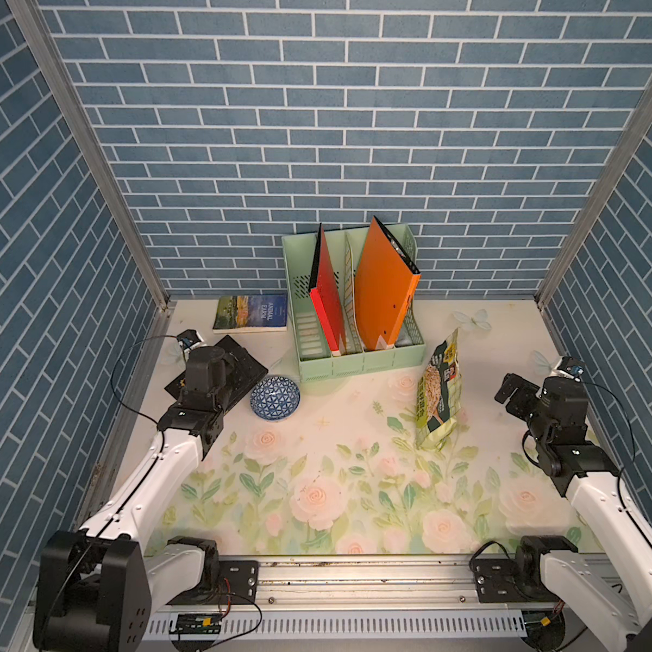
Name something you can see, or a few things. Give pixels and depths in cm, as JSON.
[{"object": "landscape cover book", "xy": [234, 313], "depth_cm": 118.0}]
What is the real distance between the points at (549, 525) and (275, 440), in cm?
60.3
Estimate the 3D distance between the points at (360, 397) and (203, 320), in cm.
52.5
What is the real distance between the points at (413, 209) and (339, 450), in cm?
63.0
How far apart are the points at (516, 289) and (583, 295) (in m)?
0.206
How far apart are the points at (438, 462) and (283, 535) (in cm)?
36.9
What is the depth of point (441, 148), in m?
0.912
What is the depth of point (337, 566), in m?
0.775
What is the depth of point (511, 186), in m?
0.990
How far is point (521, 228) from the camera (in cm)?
107.8
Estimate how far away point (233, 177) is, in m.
0.967
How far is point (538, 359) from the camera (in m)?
1.099
